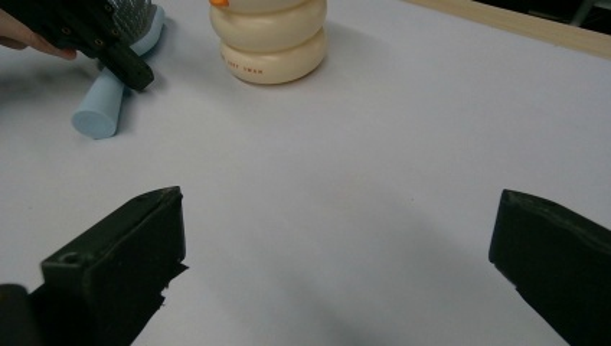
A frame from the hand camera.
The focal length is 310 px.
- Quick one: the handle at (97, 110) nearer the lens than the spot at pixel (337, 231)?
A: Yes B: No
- B
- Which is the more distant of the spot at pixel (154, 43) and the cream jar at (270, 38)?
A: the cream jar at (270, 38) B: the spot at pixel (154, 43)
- B
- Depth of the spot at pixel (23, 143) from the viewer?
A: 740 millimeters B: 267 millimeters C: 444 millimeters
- B
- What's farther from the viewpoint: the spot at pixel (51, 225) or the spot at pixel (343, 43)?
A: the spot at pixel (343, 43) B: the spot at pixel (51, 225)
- A
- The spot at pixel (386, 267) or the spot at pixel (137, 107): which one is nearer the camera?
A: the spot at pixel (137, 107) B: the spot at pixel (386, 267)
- B
